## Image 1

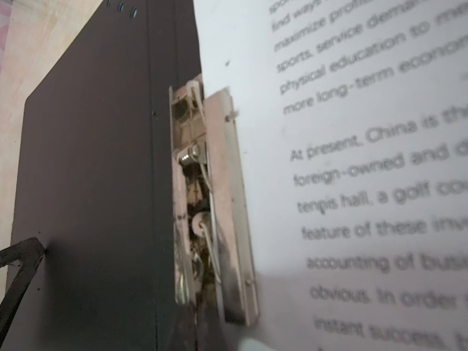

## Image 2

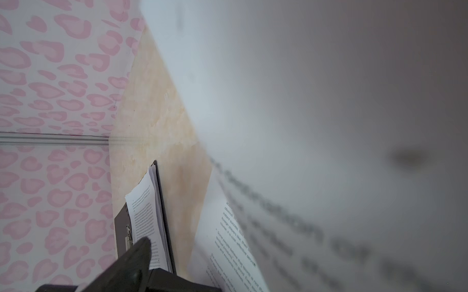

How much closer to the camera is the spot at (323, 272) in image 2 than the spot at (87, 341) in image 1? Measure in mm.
66 mm
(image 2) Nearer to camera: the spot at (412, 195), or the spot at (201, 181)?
The spot at (412, 195)
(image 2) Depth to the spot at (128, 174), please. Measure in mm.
500 mm
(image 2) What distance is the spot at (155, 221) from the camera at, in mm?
306 mm
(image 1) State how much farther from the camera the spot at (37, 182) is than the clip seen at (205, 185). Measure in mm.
129 mm
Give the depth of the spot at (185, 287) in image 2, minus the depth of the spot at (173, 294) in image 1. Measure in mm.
67 mm
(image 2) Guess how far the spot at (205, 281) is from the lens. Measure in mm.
211 mm
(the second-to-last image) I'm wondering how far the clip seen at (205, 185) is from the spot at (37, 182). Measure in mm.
202 mm
